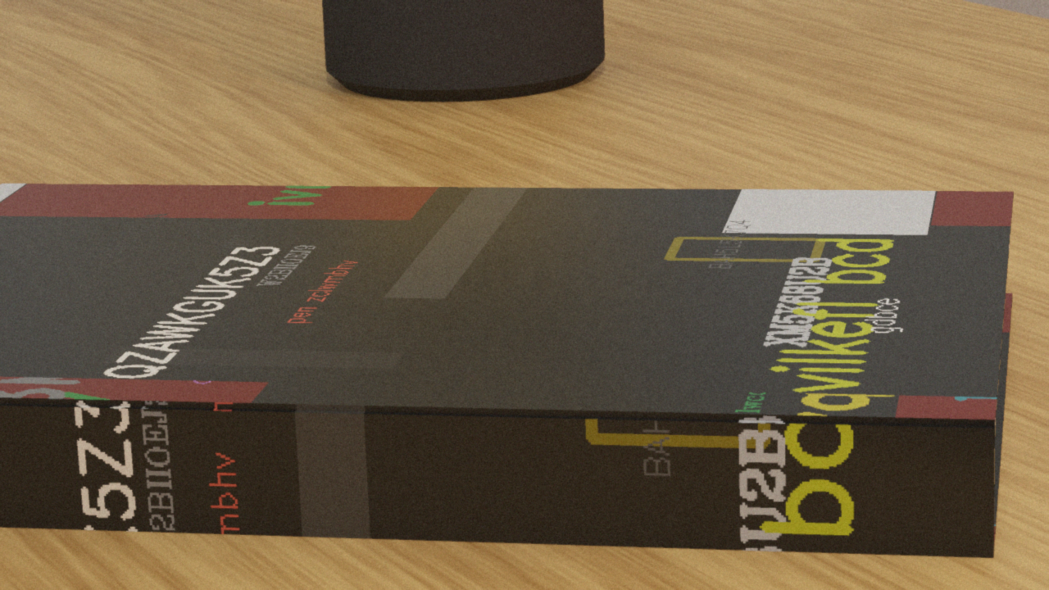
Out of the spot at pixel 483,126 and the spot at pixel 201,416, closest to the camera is the spot at pixel 201,416.
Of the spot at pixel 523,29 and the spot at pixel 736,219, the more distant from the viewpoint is the spot at pixel 523,29.
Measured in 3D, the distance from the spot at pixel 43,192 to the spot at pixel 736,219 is 140 mm.
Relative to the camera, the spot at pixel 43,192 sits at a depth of 567 mm.
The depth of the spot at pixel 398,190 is 558 mm.
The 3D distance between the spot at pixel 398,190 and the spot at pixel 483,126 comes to 151 mm.
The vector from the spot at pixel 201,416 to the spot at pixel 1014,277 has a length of 193 mm.
